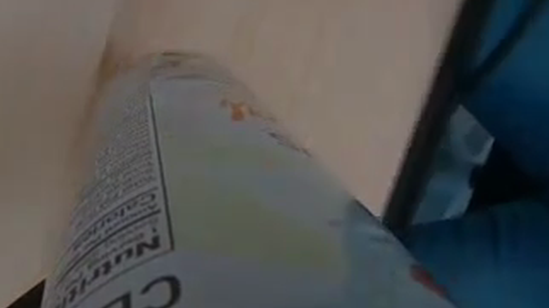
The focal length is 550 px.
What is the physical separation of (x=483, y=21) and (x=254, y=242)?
0.790 ft

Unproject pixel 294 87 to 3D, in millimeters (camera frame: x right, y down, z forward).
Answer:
(7, -27, 241)

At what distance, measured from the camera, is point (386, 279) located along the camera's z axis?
66 mm

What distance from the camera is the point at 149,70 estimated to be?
0.172 m

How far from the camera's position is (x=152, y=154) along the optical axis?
9.6 cm

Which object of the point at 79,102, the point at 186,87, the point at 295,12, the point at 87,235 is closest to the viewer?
the point at 87,235

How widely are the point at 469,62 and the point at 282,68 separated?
0.097 metres

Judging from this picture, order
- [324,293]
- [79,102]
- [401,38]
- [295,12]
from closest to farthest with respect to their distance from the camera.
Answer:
1. [324,293]
2. [79,102]
3. [295,12]
4. [401,38]

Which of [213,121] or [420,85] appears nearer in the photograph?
[213,121]

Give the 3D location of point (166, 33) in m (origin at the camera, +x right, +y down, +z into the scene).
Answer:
(-0.041, -0.045, 0.207)

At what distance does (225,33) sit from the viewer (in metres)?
0.220

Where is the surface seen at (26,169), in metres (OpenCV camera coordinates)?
(-0.088, 0.005, 0.185)

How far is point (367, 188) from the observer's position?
0.272 meters

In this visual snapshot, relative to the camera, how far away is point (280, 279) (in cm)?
6.1

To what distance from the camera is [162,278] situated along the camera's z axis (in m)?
0.063

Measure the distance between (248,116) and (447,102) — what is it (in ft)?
0.606

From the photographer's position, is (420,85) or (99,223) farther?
(420,85)

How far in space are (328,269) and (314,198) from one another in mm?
20

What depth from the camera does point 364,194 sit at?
271mm

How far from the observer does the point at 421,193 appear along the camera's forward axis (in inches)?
11.04

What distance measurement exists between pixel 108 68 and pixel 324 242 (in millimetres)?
149

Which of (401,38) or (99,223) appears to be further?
(401,38)

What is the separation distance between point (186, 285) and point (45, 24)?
15.2cm
